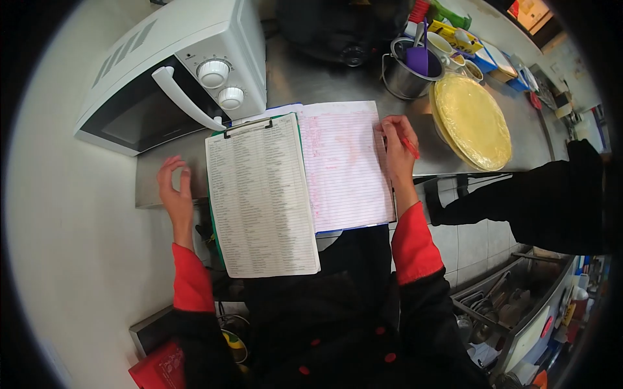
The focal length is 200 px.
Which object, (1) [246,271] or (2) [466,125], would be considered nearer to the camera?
(2) [466,125]

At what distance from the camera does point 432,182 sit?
3.942 feet

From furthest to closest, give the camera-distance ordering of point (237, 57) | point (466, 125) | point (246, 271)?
point (246, 271), point (466, 125), point (237, 57)

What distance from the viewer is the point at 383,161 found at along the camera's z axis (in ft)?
1.312

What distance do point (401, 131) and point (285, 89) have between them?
287mm

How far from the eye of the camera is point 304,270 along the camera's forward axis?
1.279 feet

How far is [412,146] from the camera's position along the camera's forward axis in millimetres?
321

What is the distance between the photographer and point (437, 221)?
114.9cm

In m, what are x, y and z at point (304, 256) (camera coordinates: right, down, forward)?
(-0.016, 0.102, 0.387)

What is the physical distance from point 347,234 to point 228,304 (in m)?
0.456

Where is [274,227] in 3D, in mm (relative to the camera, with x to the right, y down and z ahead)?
(-74, 47, 392)

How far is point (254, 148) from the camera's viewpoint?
0.392m

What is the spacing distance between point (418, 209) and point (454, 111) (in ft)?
0.718

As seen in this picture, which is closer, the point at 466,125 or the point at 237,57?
the point at 237,57

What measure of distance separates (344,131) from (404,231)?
0.234 m

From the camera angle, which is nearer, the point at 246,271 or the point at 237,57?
the point at 237,57

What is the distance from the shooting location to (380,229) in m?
0.592

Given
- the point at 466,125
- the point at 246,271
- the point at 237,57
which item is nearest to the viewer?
the point at 237,57

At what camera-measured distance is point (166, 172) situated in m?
0.320

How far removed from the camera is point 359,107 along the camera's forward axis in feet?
1.289

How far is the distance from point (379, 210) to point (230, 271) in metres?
0.355

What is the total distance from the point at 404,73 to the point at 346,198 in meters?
0.326

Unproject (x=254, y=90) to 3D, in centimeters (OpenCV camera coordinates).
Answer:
(-10.8, -21.4, 31.9)
